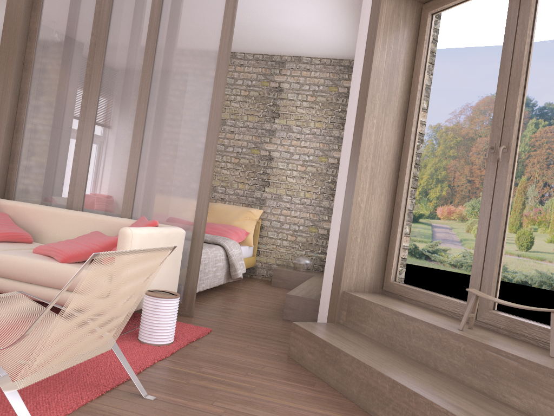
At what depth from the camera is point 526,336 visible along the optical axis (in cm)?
264

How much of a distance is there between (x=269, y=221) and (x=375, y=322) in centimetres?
381

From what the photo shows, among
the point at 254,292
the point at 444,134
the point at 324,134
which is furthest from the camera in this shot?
the point at 324,134

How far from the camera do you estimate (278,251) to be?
269 inches

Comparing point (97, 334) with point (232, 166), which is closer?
point (97, 334)

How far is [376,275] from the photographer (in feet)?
12.1

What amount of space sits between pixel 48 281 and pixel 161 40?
230cm

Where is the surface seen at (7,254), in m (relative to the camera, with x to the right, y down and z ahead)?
(-1.87, 0.32, 3.33)

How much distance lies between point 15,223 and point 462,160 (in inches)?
146

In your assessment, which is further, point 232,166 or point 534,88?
point 232,166

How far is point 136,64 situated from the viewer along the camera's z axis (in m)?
4.37

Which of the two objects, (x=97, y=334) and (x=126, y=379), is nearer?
(x=97, y=334)

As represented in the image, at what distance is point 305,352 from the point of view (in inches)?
125

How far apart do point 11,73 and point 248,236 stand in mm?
3381

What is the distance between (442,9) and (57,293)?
11.1ft

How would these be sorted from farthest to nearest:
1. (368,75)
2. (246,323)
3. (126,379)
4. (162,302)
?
(246,323), (368,75), (162,302), (126,379)

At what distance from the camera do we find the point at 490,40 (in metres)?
3.12

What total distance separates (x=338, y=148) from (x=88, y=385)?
4.99 meters

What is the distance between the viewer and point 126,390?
7.89 ft

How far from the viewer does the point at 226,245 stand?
5493 millimetres

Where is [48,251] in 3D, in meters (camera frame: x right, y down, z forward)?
(-1.62, 0.31, 3.40)

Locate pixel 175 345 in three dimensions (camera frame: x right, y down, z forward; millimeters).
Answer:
(-677, 919, 3203)

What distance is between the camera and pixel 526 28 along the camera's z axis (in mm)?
2869
